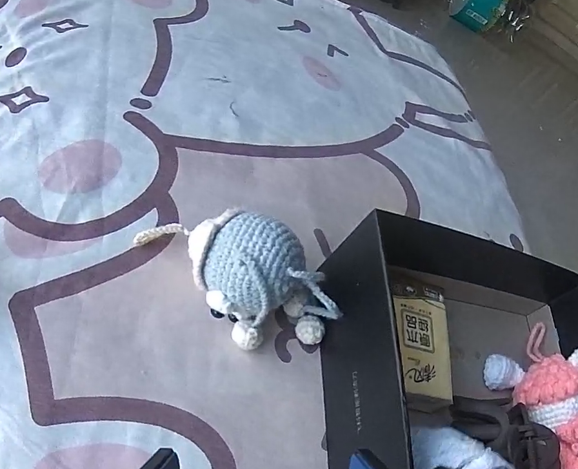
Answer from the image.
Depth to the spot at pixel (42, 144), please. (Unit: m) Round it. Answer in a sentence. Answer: Measured from the camera, the spot at pixel (42, 144) is 0.26 m away.
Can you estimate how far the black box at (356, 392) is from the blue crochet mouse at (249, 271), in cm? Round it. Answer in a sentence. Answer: The distance of the blue crochet mouse at (249, 271) from the black box at (356, 392) is about 7 cm.
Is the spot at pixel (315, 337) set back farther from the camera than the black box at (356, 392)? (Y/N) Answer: Y.
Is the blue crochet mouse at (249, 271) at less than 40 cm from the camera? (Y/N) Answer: Y.
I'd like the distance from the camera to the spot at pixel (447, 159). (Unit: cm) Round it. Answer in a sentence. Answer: The spot at pixel (447, 159) sits 42 cm from the camera.
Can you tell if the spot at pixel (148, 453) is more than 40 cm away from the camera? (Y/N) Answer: N.
